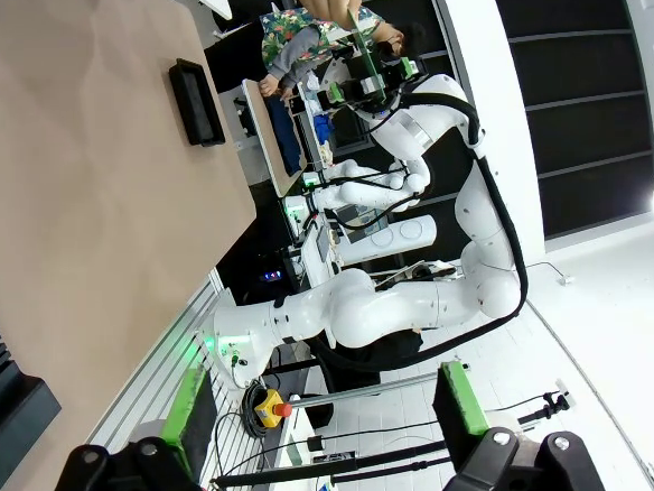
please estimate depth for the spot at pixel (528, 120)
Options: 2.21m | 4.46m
4.46m
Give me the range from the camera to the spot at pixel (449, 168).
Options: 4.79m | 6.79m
4.79m
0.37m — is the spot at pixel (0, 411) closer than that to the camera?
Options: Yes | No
Yes
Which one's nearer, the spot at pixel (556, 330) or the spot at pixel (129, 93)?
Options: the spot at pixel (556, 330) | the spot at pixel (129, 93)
the spot at pixel (129, 93)
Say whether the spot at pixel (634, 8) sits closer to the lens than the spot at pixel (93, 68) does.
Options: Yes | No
No
